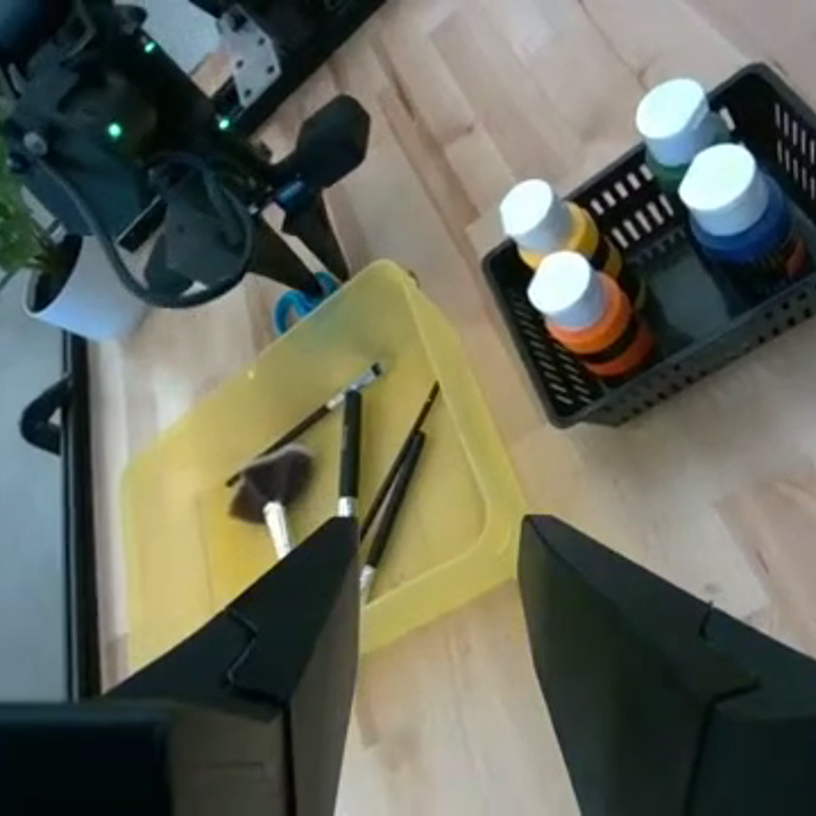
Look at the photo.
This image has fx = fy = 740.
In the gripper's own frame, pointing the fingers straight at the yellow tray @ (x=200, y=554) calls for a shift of 5.4 in left and 8.6 in down.
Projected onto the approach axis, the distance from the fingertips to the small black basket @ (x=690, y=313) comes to 10.2 in.
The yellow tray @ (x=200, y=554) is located 17.6 in from the end effector's fingertips.
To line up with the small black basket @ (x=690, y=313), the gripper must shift right.
